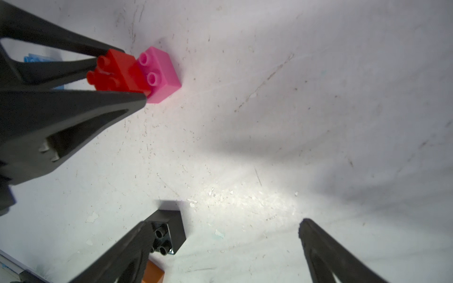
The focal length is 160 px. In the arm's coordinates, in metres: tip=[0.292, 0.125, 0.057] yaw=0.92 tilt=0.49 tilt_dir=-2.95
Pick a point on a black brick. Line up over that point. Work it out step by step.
Black brick: at (171, 235)
Spot straight below the gripper: (244, 194)
Gap right in the picture ≈ -0.065 m
Gap up in the picture ≈ -0.043 m
Picture right, in the arm's axes = (cos(yaw), sin(yaw)) = (cos(0.92), sin(0.92)) = (0.606, 0.796)
Picture up, in the arm's axes = (-sin(yaw), cos(yaw)) = (-0.796, 0.606)
Move = gap right × picture right + gap up × picture up = -0.065 × (0.606, 0.796) + (-0.043) × (-0.796, 0.606) = (-0.005, -0.078) m
Goal = tip + move = (0.292, 0.125) + (-0.005, -0.078) = (0.287, 0.047) m
Length of the move = √((-0.005)² + (-0.078)²) = 0.078 m
Lined up before the move (within 0.02 m)? 0.078 ≥ 0.02, so no
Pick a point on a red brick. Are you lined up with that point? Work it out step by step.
Red brick: at (117, 71)
Spot straight below the gripper: (244, 194)
Gap right in the picture ≈ -0.080 m
Gap up in the picture ≈ 0.090 m
Picture right, in the arm's axes = (cos(yaw), sin(yaw)) = (cos(0.92), sin(0.92)) = (0.606, 0.796)
Picture up, in the arm's axes = (-sin(yaw), cos(yaw)) = (-0.796, 0.606)
Move = gap right × picture right + gap up × picture up = -0.080 × (0.606, 0.796) + 0.090 × (-0.796, 0.606) = (-0.120, -0.009) m
Goal = tip + move = (0.292, 0.125) + (-0.120, -0.009) = (0.172, 0.116) m
Length of the move = √((-0.120)² + (-0.009)²) = 0.120 m
Lined up (within 0.02 m)? 0.120 ≥ 0.02, so no
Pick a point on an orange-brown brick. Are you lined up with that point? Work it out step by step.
Orange-brown brick: at (153, 272)
Spot straight below the gripper: (244, 194)
Gap right in the picture ≈ -0.105 m
Gap up in the picture ≈ -0.109 m
Picture right, in the arm's axes = (cos(yaw), sin(yaw)) = (cos(0.92), sin(0.92)) = (0.606, 0.796)
Picture up, in the arm's axes = (-sin(yaw), cos(yaw)) = (-0.796, 0.606)
Move = gap right × picture right + gap up × picture up = -0.105 × (0.606, 0.796) + (-0.109) × (-0.796, 0.606) = (0.023, -0.150) m
Goal = tip + move = (0.292, 0.125) + (0.023, -0.150) = (0.315, -0.025) m
Length of the move = √(0.023² + (-0.150)²) = 0.152 m
Lined up (within 0.02 m)? 0.152 ≥ 0.02, so no
